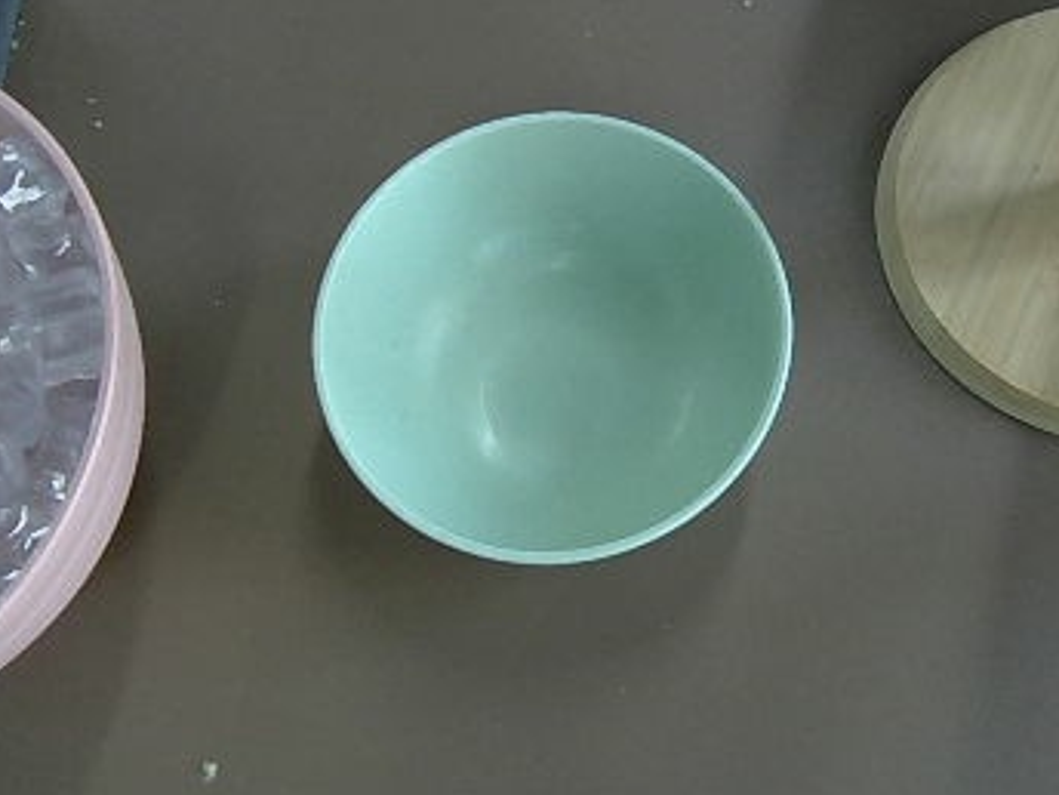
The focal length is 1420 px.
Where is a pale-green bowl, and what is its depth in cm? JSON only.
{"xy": [552, 337], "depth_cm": 44.6}
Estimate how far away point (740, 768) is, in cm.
41.2
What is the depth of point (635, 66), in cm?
48.6
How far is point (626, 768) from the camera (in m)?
0.413
